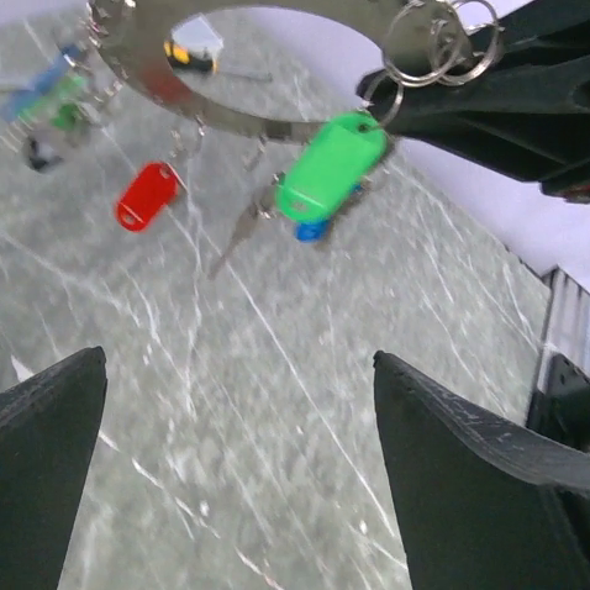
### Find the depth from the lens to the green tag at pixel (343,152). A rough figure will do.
0.18 m

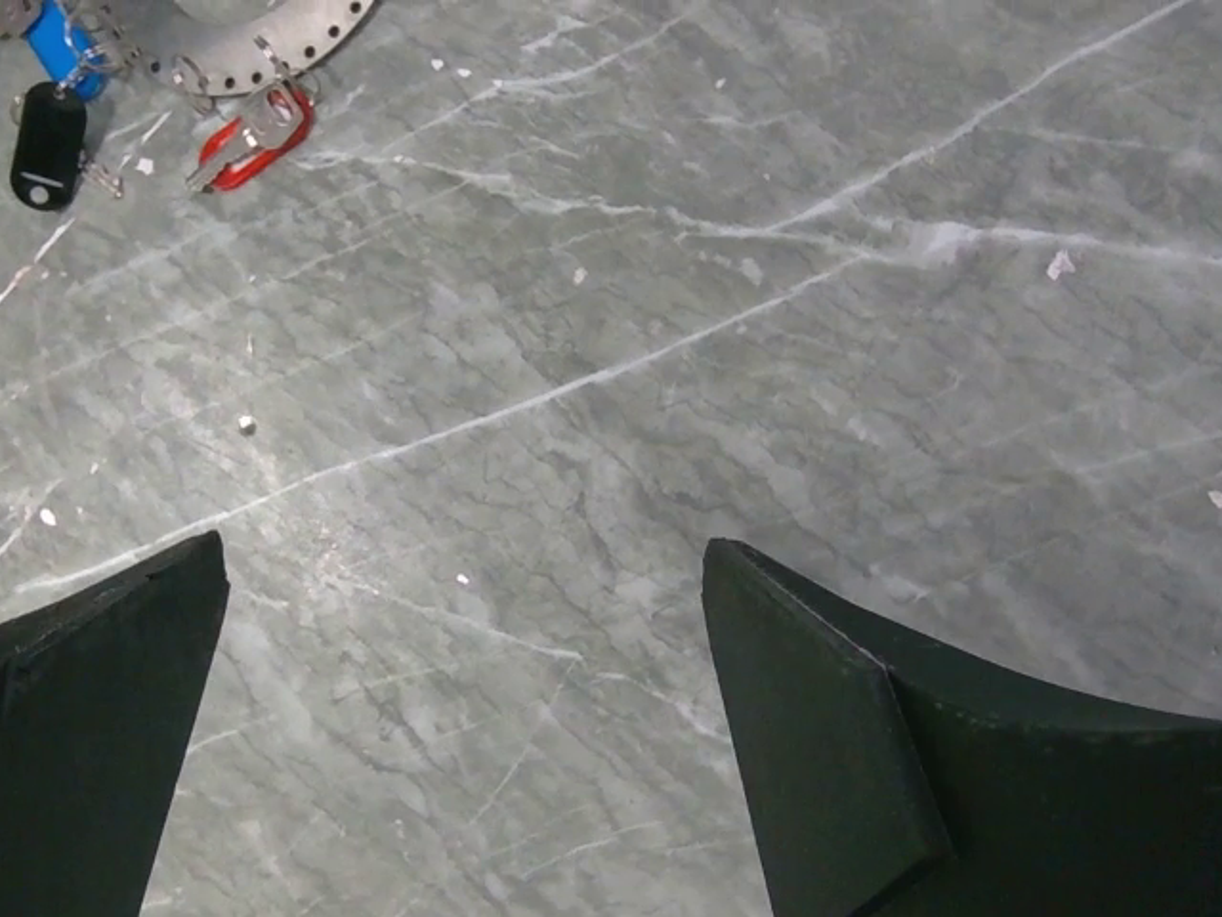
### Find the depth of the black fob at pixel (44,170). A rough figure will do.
0.32 m

